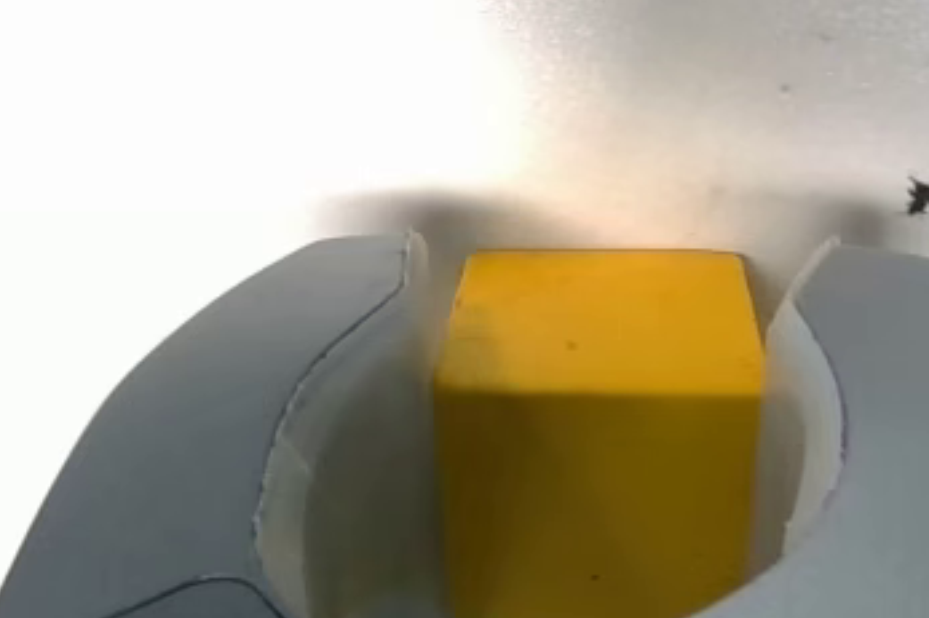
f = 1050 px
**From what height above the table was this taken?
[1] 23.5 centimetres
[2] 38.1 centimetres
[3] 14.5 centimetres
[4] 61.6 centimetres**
[3] 14.5 centimetres

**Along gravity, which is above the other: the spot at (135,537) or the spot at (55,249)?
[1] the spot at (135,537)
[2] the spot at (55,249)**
[1] the spot at (135,537)

